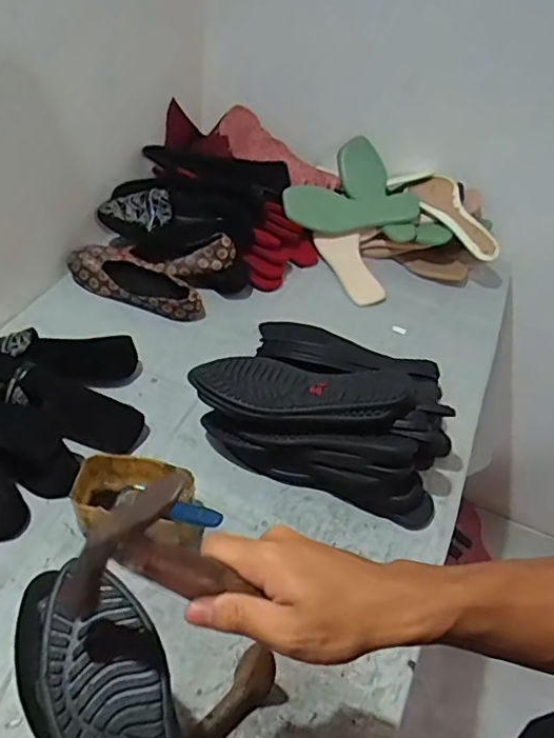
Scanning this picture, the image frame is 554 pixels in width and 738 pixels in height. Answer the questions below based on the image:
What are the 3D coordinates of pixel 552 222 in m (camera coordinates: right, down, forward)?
(0.521, -0.277, 1.142)

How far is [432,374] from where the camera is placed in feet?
2.661

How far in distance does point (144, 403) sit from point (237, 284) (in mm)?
271

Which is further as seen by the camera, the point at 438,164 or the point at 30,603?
the point at 438,164

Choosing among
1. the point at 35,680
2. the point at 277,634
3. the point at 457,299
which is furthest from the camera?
the point at 457,299

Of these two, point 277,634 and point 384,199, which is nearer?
point 277,634

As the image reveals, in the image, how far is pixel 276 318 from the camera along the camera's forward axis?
967mm

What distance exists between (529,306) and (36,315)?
2.898ft

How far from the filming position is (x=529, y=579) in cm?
37.3

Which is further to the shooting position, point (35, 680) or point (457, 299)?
point (457, 299)

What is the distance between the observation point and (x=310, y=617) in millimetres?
330

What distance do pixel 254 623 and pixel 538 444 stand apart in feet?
3.923

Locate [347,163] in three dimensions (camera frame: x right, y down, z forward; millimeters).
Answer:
(126, -370, 1088)

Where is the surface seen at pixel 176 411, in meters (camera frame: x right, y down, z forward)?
(-0.137, 0.057, 0.814)

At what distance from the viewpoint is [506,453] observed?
4.572ft

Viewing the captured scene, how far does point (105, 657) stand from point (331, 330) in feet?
2.110

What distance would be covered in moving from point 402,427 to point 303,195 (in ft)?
1.729

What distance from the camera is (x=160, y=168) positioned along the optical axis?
1.065m

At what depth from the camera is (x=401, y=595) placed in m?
0.347

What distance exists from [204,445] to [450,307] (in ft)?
1.590

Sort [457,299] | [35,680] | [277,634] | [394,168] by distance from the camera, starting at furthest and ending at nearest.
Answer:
1. [394,168]
2. [457,299]
3. [35,680]
4. [277,634]

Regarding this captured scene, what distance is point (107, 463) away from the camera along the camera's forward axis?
26.57 inches

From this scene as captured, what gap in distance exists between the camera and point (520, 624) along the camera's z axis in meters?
0.356
